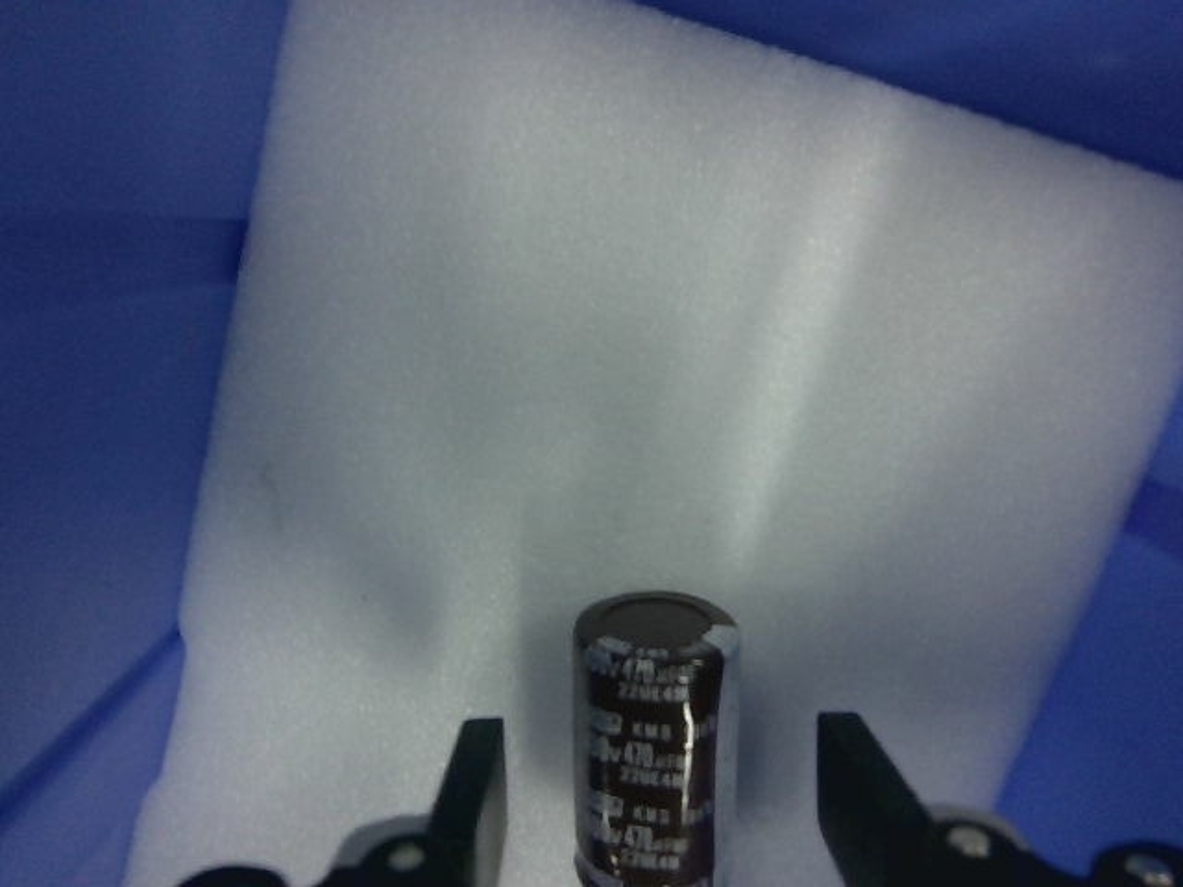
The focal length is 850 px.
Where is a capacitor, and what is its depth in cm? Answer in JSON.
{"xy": [655, 651], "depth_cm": 15.9}
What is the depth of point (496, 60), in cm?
16.7
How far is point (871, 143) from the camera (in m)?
0.17
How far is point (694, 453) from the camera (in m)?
0.18
